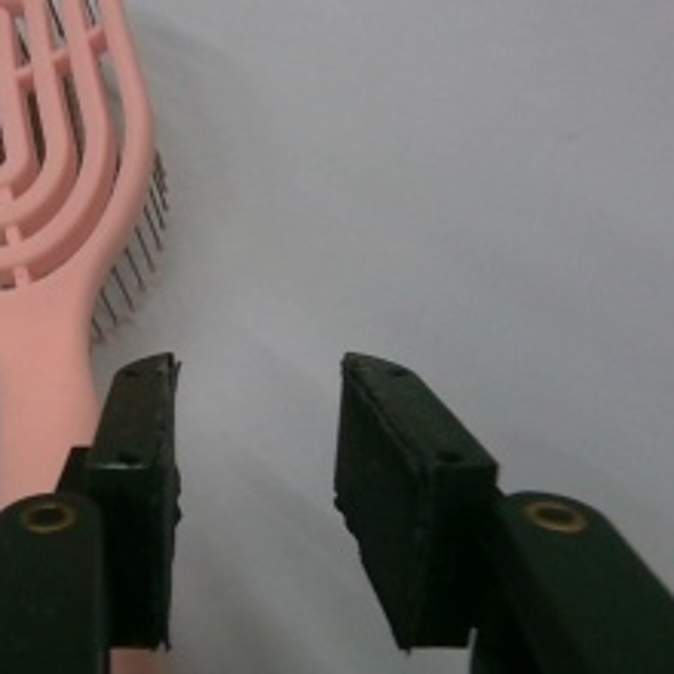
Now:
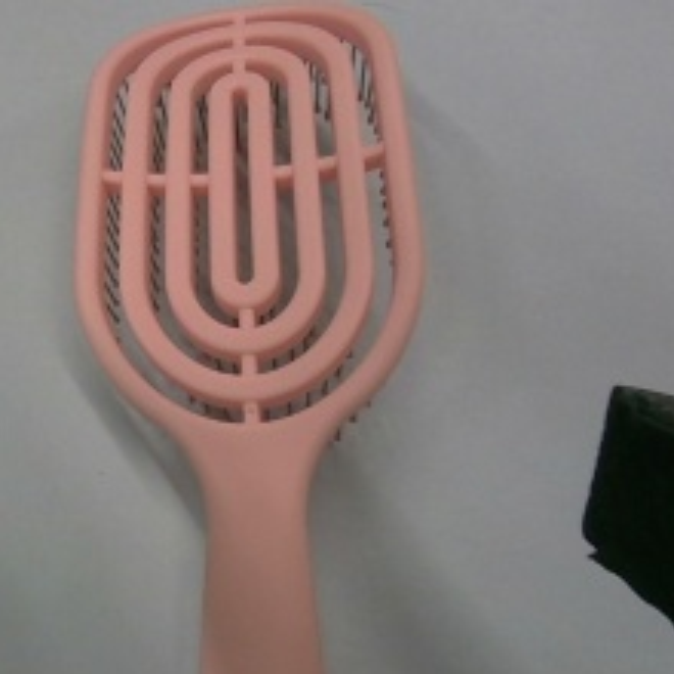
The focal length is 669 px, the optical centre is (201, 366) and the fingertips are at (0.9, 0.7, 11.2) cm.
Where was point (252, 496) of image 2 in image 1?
[31, 348]
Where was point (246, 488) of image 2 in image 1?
[24, 342]
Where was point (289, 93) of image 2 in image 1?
[26, 14]
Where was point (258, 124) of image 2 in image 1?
[1, 44]
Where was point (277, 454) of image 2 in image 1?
[51, 306]
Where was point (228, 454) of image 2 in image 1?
[3, 318]
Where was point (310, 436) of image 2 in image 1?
[79, 282]
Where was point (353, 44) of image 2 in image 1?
out of view
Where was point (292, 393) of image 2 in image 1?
[56, 250]
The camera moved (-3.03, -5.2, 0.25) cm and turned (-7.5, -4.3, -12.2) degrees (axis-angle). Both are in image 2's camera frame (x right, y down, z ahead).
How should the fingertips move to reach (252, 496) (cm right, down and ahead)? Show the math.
Same point in image 1: (31, 348)
Lens distortion: small
Corrected for the turn = (31, 348) rotated by (7.5, 4.3, 12.2) degrees = (98, 231)
Shift in y = 231 - 496 = -265 px
Pixels from centre = 231 - 366 = -135 px
Depth = (focal length * move down - pixels from centre * move ahead) / shift = (669 * (-5.2) - (-135) * 0.25) / (-265) = (-3478.8 - (-33.75)) / (-265) = -3445.05 / (-265) = 13.0 cm
Right of the camera = (x - centre x) * depth / focal length = (252 - 201) * 13.0 / 669 = 1.0 cm
Down from the camera = (y - centre y) * depth / focal length = (496 - 366) * 13.0 / 669 = 2.5 cm
From the fingertips = (right, down, depth) - fingertips = (1.0, 2.5, 13.0) - (0.9, 0.7, 11.2) = (0.1, 1.8, 1.8) cm
Would closing now pinch that exact spot? no
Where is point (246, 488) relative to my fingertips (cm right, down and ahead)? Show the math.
Same point in image 1: (24, 342)
Lens distortion: small
Corrected for the turn = (24, 342) rotated by (7.5, 4.3, 12.2) degrees = (92, 223)
Shift in y = 223 - 488 = -265 px
Pixels from centre = 223 - 366 = -143 px
Depth = (focal length * move down - pixels from centre * move ahead) / shift = (669 * (-5.2) - (-143) * 0.25) / (-265) = (-3478.8 - (-35.75)) / (-265) = -3443.05 / (-265) = 13.0 cm
Right of the camera = (x - centre x) * depth / focal length = (246 - 201) * 13.0 / 669 = 0.9 cm
Down from the camera = (y - centre y) * depth / focal length = (488 - 366) * 13.0 / 669 = 2.4 cm
From the fingertips = (right, down, depth) - fingertips = (0.9, 2.4, 13.0) - (0.9, 0.7, 11.2) = (0.0, 1.7, 1.8) cm
Would closing now pinch that exact spot? no
